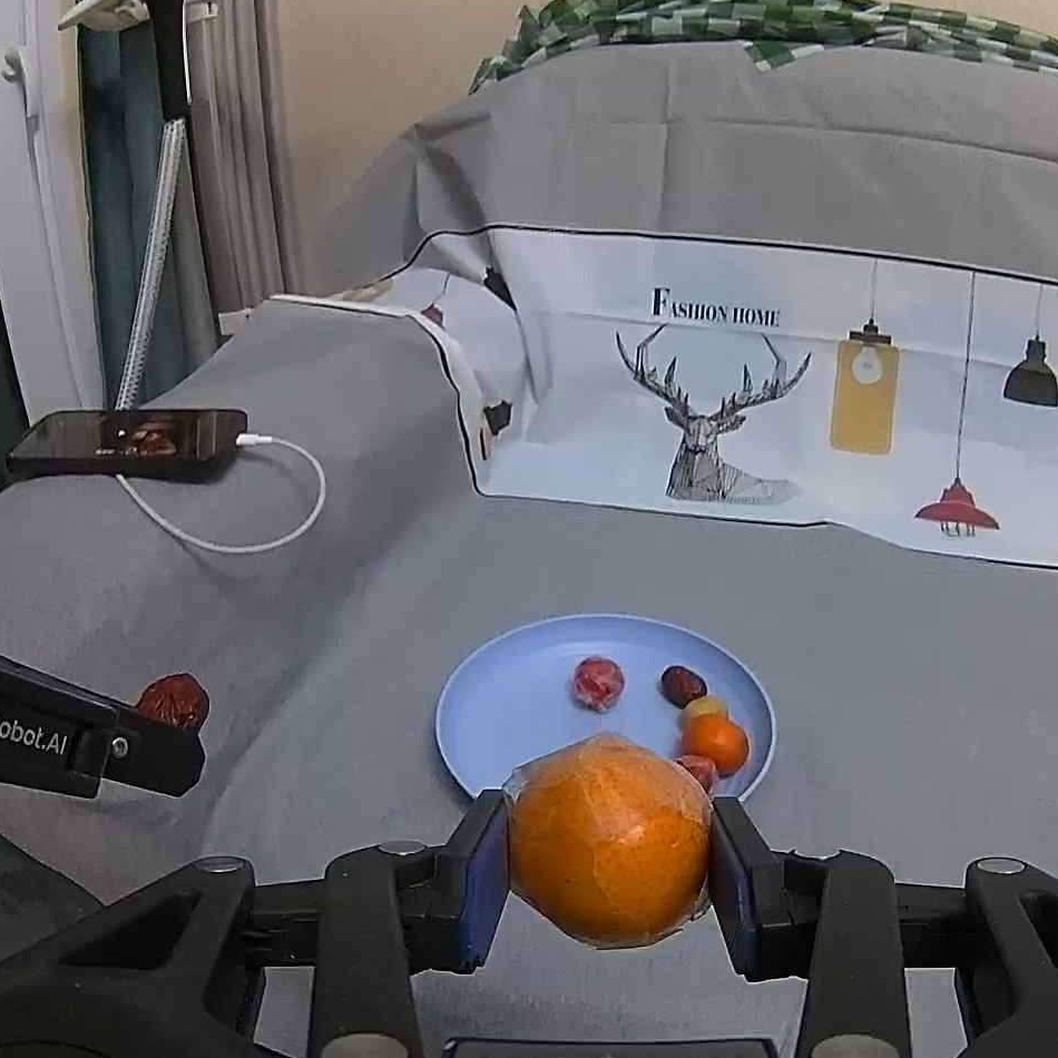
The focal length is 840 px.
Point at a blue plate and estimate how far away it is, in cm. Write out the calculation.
Position in the image: (498, 717)
Opposite edges: (437, 704), (772, 707)
Size in pixels = sqrt((772 - 437)**2 + (707 - 704)**2) = 335 px
Actual size ~ 20.1 cm
Distance from the camera = focal length * actual size / size in pixels = 840 * 20.1 / 335 = 50.4 cm
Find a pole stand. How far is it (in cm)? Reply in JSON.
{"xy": [162, 205], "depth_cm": 73.8}
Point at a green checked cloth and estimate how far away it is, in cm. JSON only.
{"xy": [842, 6], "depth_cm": 69.7}
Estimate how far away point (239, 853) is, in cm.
41.9
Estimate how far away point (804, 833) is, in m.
0.438
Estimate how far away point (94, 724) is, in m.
0.132
